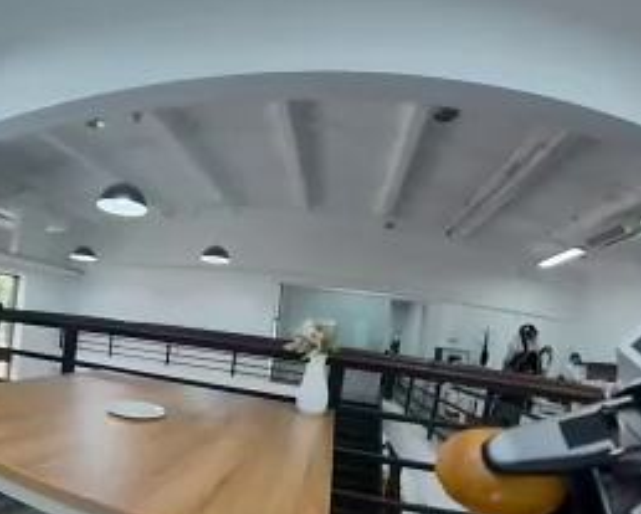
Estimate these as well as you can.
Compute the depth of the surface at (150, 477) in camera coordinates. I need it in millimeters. 472 millimeters
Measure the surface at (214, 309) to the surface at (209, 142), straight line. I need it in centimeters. 317.5 centimeters
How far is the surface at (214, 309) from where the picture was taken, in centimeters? 694.2 centimeters
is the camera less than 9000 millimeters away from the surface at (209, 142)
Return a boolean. true
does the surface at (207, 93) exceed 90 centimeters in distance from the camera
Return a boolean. true
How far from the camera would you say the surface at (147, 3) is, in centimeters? 190.7 centimeters
